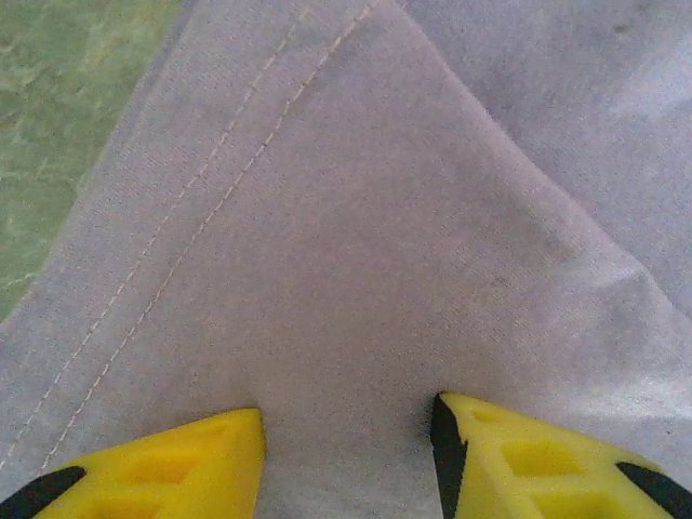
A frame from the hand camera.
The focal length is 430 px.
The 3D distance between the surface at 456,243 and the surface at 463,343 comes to 21 mm.
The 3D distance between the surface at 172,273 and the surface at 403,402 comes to 56 mm.
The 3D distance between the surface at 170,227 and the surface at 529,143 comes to 72 mm.
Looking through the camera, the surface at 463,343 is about 89 mm away.
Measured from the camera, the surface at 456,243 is 84 mm away.
